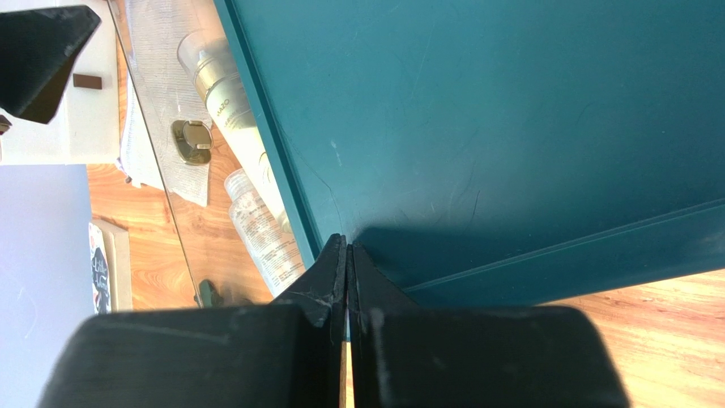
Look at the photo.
> What's the camera's distance to pixel (63, 159)?
A) 59.3 cm
B) 28.7 cm
A
> Can you estimate how far pixel (63, 159) is from pixel (647, 110)?
A) 75.2 cm
B) 52.0 cm
A
> What's the camera's distance to pixel (660, 348)?
A) 47.7 cm
B) 21.8 cm
B
> Now determine: pixel (647, 110) or pixel (123, 178), which is farther from the camera?
A) pixel (647, 110)
B) pixel (123, 178)
B
> Could you check which is nearer to the camera, pixel (369, 142) or pixel (222, 140)?
A) pixel (222, 140)
B) pixel (369, 142)
B
> Pixel (660, 348) and pixel (567, 270): distance?
A) 10.1 cm
B) 18.5 cm
B
> What's the 3D distance pixel (222, 140) to pixel (369, 142)?
A) 17.5 cm
B) 37.1 cm
B
